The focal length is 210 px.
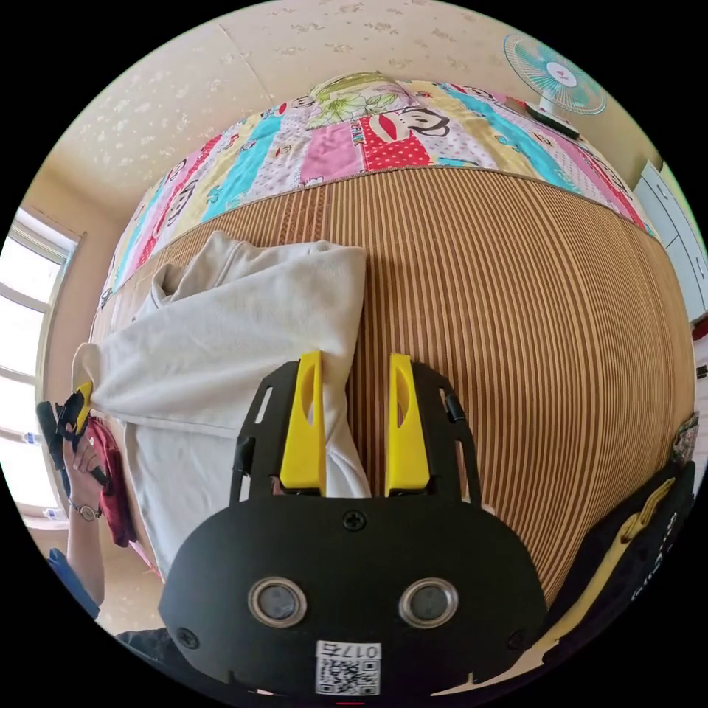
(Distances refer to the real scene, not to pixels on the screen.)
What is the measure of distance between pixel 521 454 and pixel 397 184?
44.3cm

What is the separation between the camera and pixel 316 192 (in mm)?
321

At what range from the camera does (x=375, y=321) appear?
0.246 meters

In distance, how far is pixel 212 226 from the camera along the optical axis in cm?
36.7

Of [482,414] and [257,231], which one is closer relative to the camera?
[482,414]

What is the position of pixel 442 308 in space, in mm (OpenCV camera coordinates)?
(112, -63, 232)

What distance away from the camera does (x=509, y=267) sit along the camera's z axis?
0.716 ft

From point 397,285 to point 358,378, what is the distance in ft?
0.414

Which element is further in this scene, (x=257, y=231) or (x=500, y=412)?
(x=257, y=231)

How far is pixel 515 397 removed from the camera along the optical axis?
0.644 ft

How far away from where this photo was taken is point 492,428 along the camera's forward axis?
0.647 feet

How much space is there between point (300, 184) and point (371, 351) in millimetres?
401

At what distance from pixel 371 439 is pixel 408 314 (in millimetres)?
153

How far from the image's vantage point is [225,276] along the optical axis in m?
0.281

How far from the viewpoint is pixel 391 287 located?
25.0cm

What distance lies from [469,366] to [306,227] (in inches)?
12.72

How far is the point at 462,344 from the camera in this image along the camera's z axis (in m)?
0.221

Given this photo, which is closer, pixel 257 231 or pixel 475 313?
pixel 475 313

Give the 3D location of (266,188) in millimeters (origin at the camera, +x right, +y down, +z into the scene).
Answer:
(-197, -407, 368)

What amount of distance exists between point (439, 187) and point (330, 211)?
0.193 metres

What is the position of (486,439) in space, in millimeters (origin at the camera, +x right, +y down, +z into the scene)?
(154, 88, 197)
